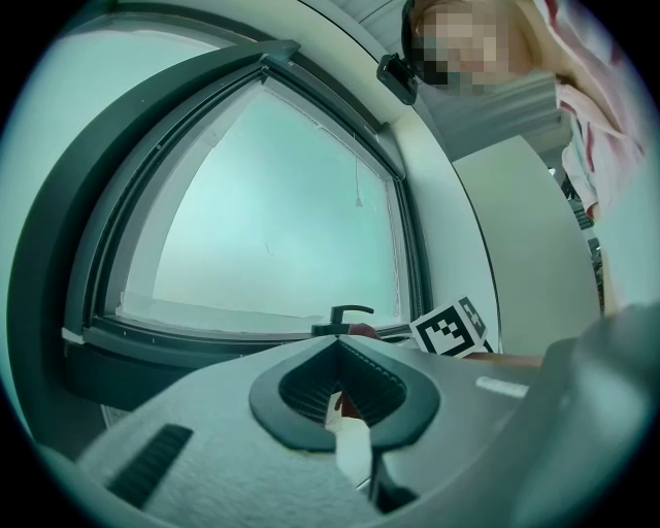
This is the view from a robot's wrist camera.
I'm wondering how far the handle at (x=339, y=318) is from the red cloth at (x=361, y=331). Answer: about 8.1 centimeters
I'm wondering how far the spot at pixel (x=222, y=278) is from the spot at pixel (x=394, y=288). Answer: about 58.0 centimeters
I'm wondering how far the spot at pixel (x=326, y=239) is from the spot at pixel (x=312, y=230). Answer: about 4.4 centimeters
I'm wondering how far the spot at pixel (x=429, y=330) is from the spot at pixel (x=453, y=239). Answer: about 60.9 centimeters
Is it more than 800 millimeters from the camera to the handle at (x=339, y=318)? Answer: no
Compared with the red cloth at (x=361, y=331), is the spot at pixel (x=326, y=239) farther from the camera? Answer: yes
